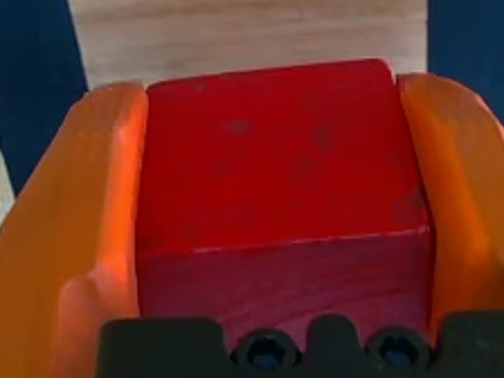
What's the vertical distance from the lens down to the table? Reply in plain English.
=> The lens's height over the table is 13.8 cm.
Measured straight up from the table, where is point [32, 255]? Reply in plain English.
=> Relative to the table, the height of point [32, 255] is 6.2 cm.
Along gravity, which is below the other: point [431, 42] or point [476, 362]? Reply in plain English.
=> The one that's lower is point [431, 42].
